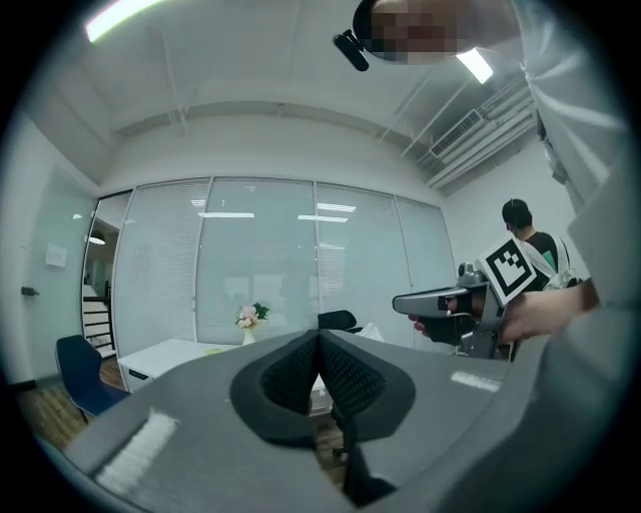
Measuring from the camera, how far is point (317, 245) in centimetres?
138.2

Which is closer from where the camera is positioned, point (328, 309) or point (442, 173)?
point (328, 309)

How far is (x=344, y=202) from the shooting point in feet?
5.193

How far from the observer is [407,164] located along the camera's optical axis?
2.157 meters

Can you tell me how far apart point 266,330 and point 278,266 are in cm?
53.8

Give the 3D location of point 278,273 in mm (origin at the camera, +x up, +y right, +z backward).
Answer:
(-145, -359, -1238)

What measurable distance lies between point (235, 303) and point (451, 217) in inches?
131.47

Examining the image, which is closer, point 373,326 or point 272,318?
point 373,326

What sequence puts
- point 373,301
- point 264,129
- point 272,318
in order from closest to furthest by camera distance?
point 272,318
point 373,301
point 264,129

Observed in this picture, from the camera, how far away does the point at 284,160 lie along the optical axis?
1.517 metres

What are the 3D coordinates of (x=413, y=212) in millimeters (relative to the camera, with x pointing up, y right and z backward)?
(595, 1267, -1867)

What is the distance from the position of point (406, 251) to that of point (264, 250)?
1545 mm

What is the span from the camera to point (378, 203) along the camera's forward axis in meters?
1.718

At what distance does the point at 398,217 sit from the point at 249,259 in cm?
173.5

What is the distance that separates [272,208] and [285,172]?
470 millimetres

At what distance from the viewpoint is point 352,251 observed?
1462mm

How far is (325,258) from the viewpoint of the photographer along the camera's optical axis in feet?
4.505

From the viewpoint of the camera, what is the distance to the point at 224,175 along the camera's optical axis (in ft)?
4.213

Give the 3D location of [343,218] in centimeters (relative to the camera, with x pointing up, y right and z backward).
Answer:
(38.2, 22.2, -152.7)

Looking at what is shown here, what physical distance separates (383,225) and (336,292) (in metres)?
0.945

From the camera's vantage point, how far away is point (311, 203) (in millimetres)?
1479

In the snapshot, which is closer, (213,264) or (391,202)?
(213,264)

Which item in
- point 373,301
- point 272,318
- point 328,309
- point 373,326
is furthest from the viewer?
point 373,301
